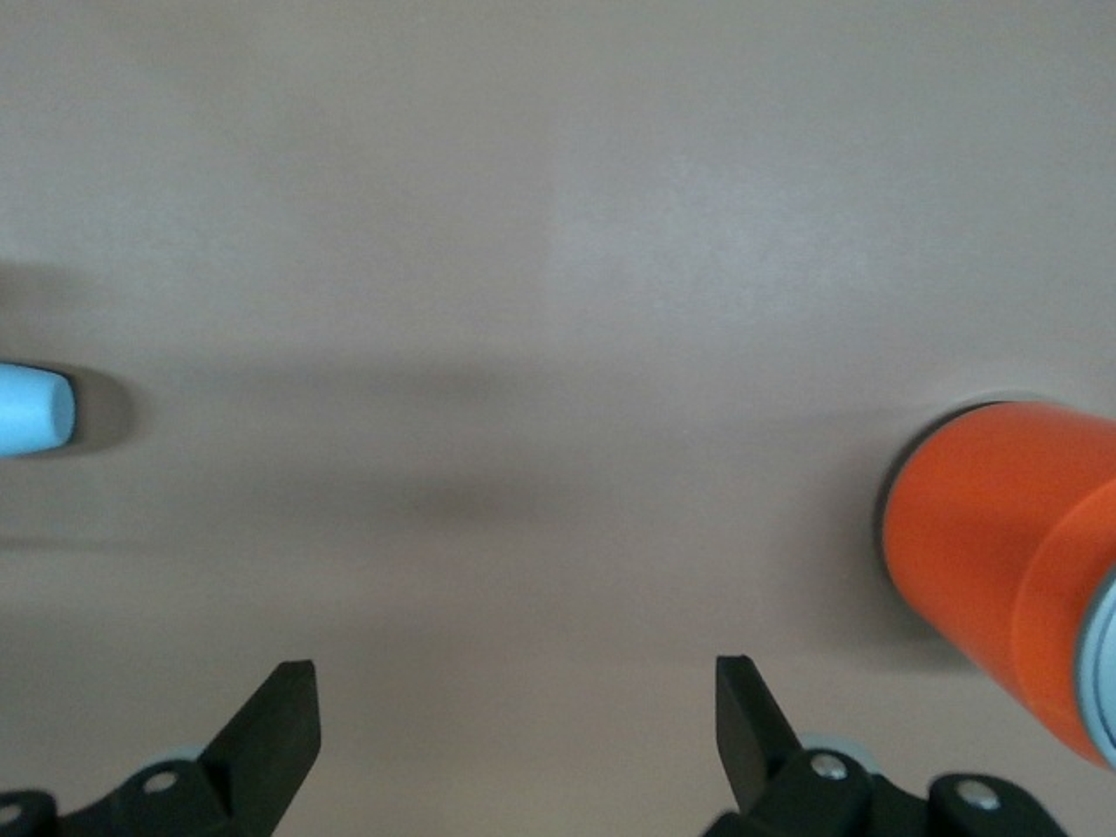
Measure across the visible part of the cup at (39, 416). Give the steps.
Actual size: about 6.2 cm
Opposite edges: (39, 368), (39, 452)
Size in the image = 452 - 368 = 84 px
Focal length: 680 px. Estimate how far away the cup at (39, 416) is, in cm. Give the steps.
Depth = focal length * actual size / size in the image = 680 * 6.2 / 84 = 50.2 cm
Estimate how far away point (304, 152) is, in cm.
48.1
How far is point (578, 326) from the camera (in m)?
0.492
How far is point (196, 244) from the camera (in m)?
0.496
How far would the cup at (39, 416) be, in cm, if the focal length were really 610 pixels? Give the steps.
Depth = focal length * actual size / size in the image = 610 * 6.2 / 84 = 45.0 cm
